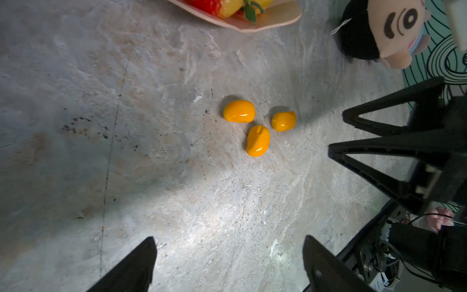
Exercise: find the lateral displacement from the fingertips to the small yellow-orange oval fruit located at [239, 111]. No need to be exact. 1 cm to the right.
The distance from the gripper fingertips to the plush doll is what? No need to be exact. 34 cm.
In which direction and by how much should the end effector translate sideways to align with the fruit bowl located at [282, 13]? No need to be exact. 5 cm to the right.
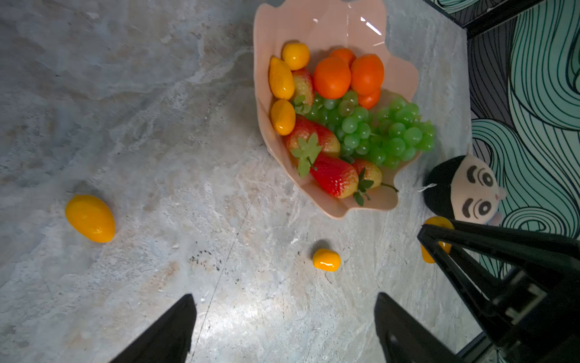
Exercise: find the lateral displacement from the fingertips to the small yellow-orange oval fruit located at [327, 259]. No need to be exact. 5 cm to the right.
The distance from the gripper fingertips to the longer yellow fruit located at [89, 216] is what? No need to be exact. 16 cm.
In which direction and by how much should the end effector translate sideways to align with the shell-shaped peach-pink fruit bowl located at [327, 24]? No need to be exact. 5 cm to the right.
